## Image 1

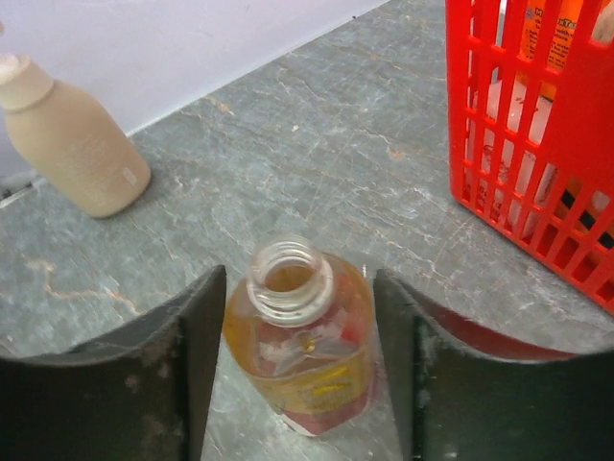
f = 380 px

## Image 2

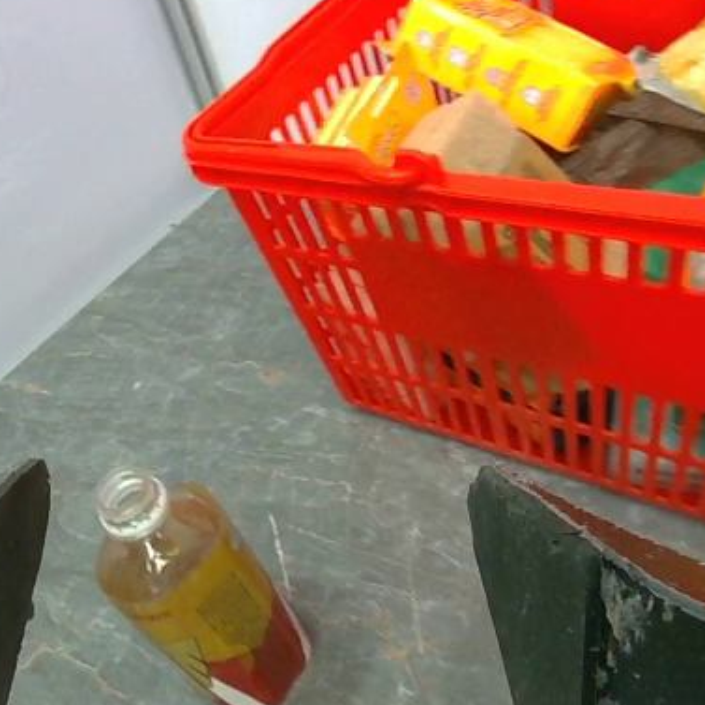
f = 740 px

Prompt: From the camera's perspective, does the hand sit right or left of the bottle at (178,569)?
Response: Right

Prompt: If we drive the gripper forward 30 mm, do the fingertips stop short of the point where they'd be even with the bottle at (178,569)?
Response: Yes

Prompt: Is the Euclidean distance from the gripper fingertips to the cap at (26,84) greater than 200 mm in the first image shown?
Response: Yes

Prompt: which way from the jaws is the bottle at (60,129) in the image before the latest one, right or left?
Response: Left

